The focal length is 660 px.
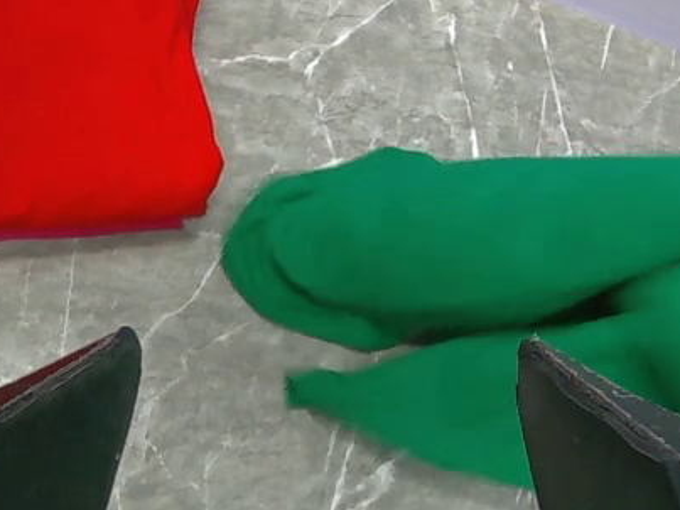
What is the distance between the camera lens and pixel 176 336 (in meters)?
0.394

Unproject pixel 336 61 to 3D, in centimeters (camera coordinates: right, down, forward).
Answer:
(-0.2, -14.7, 50.7)

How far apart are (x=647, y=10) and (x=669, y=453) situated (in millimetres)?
668

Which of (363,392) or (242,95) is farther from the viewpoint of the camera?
(242,95)

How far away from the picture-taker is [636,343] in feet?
1.149

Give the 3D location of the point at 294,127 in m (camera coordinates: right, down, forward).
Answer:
(-0.032, -0.090, 0.474)

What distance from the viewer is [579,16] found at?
24.96 inches

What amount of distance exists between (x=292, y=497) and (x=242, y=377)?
7.7 centimetres

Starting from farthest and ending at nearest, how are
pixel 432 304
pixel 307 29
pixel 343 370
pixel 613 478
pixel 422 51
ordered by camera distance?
pixel 422 51 → pixel 307 29 → pixel 343 370 → pixel 432 304 → pixel 613 478

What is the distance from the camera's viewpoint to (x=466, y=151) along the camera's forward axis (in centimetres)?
52.6

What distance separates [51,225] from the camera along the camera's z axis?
354 millimetres

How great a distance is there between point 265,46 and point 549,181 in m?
0.240

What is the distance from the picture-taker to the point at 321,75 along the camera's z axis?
0.498m

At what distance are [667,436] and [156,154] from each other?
0.328 meters

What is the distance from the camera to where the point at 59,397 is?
111mm

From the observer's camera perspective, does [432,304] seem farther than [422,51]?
No

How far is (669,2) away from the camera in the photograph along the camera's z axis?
62.7 cm

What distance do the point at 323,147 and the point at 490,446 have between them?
0.233 meters

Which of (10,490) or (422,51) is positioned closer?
(10,490)

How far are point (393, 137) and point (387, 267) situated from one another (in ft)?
0.499

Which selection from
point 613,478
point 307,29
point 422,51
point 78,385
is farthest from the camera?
point 422,51

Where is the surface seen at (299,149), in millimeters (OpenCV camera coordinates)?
(-28, -74, 469)

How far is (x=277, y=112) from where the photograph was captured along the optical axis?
47.3 cm
